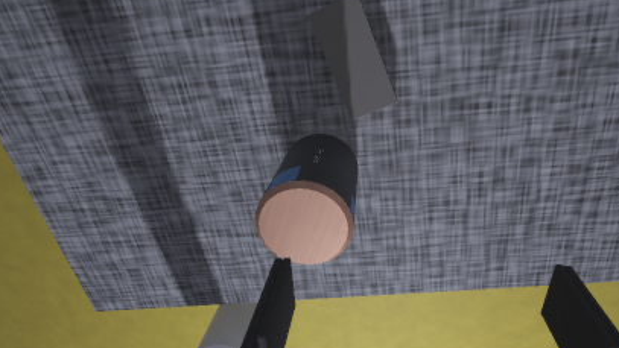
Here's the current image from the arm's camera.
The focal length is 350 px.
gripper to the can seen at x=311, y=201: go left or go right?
left
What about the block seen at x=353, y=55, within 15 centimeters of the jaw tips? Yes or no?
no
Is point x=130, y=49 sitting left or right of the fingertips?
left
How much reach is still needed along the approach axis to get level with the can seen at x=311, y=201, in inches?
5.1 inches
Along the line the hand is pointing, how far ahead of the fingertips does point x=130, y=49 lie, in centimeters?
23.8 centimeters
